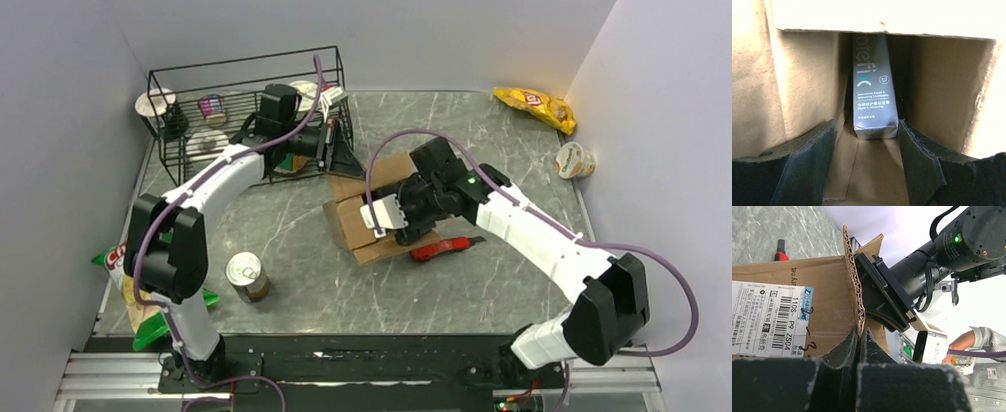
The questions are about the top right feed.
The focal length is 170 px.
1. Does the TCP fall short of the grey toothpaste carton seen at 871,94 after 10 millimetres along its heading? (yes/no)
yes
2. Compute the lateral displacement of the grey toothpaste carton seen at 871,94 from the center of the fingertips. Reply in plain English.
The left/right displacement of the grey toothpaste carton seen at 871,94 relative to the tool tip is 5 millimetres to the right.
